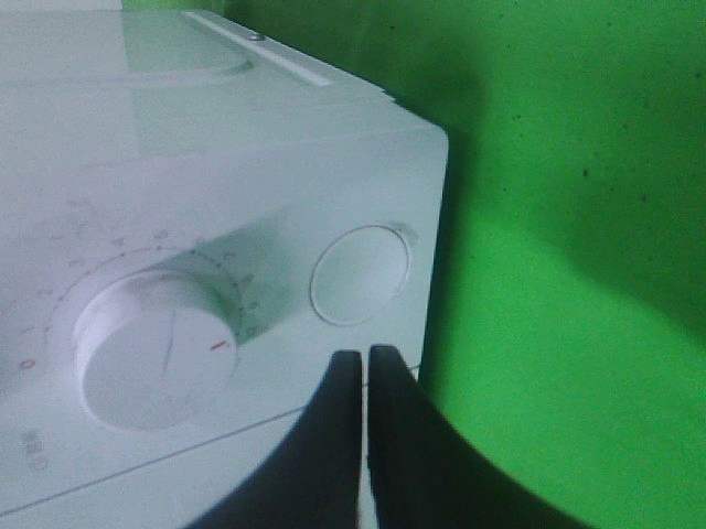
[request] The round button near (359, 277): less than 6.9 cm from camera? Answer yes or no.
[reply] No.
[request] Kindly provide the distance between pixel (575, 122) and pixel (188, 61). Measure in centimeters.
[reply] ~14.6 cm.
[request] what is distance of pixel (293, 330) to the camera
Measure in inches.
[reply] ~6.5 in.
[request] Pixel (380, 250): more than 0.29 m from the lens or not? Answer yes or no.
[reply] No.
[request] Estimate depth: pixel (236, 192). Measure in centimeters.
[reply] ~13.8 cm.
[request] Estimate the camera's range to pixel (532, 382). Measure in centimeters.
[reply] ~17.2 cm.
